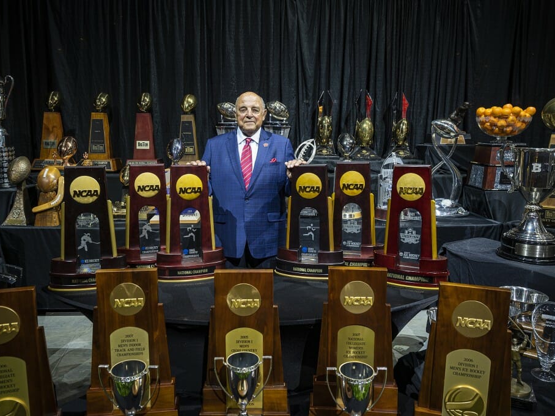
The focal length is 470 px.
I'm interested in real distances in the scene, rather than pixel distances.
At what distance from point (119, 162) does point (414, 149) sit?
101 inches

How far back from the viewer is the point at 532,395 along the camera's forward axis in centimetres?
124

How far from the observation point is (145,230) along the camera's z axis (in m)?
1.89

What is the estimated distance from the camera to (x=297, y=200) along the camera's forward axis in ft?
5.39

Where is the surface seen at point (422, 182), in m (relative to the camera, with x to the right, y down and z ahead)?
(0.48, -0.08, 1.56)

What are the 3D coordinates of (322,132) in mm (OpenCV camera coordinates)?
(364, -614, 3780)

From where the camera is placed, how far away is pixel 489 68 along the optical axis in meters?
4.24

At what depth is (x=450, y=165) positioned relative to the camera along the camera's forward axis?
3.04 metres

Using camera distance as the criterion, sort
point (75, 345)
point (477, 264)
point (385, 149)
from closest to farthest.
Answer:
1. point (477, 264)
2. point (75, 345)
3. point (385, 149)

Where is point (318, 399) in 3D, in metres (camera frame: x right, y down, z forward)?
(0.10, 0.48, 1.17)

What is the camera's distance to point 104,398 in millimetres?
1121

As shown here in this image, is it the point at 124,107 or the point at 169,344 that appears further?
the point at 124,107

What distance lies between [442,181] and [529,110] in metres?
0.78

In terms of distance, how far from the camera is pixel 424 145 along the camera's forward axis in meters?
3.90

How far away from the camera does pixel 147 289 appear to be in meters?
1.12

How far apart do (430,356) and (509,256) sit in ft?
3.78

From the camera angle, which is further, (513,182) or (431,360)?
(513,182)

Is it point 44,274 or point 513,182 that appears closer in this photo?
point 513,182

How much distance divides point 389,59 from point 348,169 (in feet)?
9.40

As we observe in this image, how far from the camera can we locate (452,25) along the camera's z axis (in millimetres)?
4163

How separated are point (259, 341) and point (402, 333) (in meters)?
2.07

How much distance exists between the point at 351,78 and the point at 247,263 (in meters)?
2.70

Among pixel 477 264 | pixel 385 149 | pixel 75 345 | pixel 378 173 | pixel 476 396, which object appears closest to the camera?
pixel 476 396
